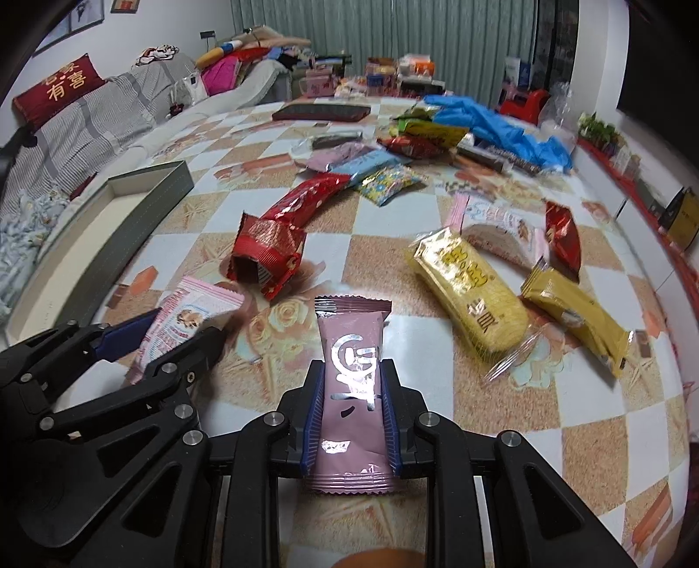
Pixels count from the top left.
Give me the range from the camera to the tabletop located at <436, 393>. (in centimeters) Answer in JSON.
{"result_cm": 12.0}
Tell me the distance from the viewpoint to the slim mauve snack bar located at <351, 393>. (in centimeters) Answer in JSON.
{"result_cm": 10.5}
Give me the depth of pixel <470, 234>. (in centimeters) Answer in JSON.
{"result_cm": 16.6}
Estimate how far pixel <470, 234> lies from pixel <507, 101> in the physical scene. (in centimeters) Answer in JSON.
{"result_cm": 271.3}
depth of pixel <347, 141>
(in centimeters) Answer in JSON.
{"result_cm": 27.8}
